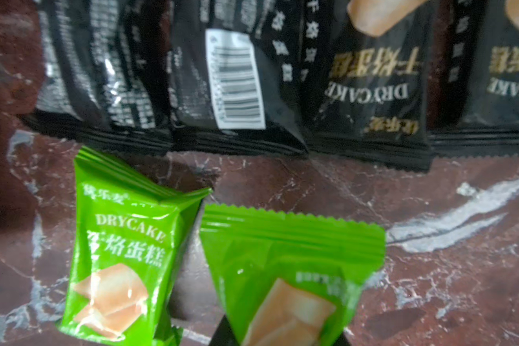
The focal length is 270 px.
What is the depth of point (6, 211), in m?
0.12
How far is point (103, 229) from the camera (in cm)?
10.3
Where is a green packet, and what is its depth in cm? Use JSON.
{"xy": [135, 218], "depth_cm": 10.2}
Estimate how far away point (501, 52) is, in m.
0.09
